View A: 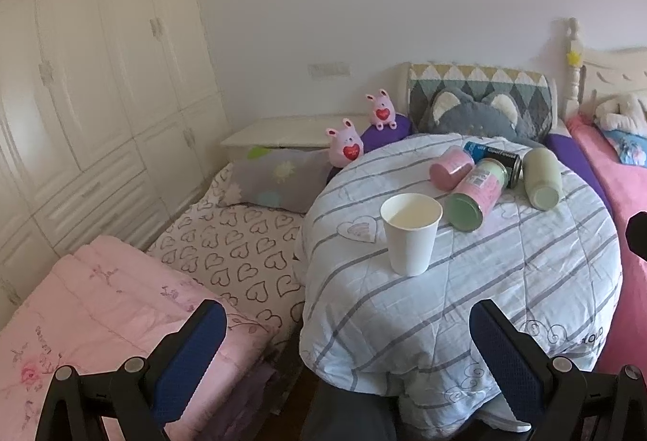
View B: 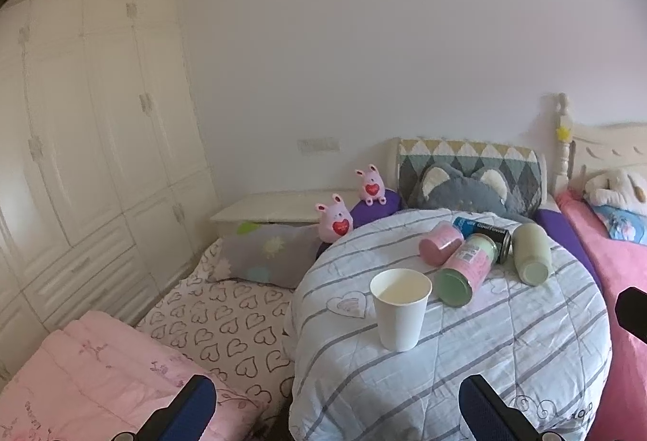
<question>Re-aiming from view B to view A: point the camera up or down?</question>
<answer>down</answer>
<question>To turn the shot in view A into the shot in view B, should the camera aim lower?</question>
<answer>no</answer>
